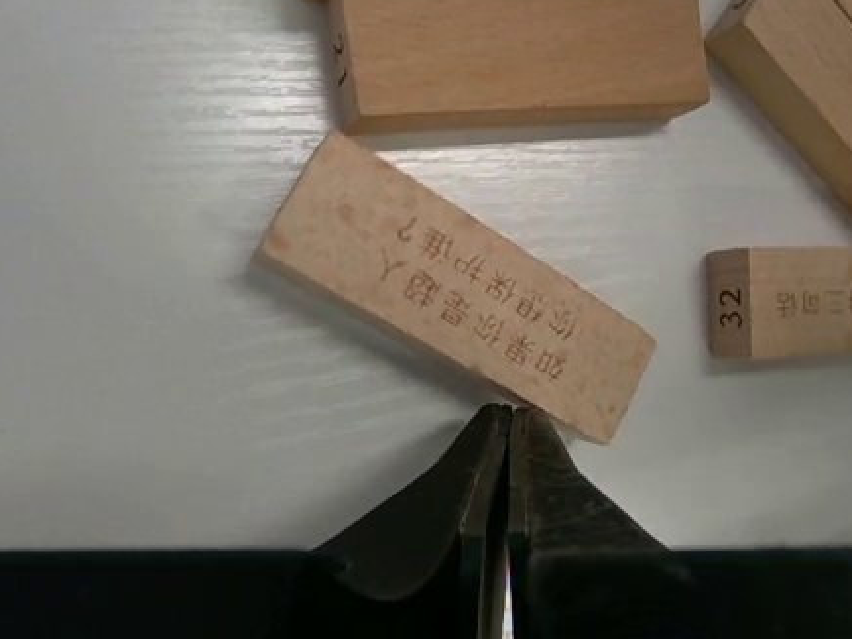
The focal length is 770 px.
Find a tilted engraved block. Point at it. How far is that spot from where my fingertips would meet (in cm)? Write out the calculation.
Where the fingertips would meet: pixel (508, 419), depth ≈ 14.9 cm
Tilted engraved block: pixel (455, 286), depth ≈ 13.8 cm
Forward = object depth − fingertip depth = 13.8 − 14.9 = -1.1 cm
Right of the fingertips ≈ -0.9 cm
Down from the fingertips ≈ -2.5 cm
Straight-line distance = √(forward² + right² + down²) = √((-1.1)² + (-0.9)² + (-2.5)²) = 2.9 cm
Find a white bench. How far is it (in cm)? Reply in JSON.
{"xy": [81, 345], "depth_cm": 12.5}
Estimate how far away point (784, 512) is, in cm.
18.8
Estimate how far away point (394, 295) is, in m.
0.13
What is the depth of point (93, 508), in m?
0.13
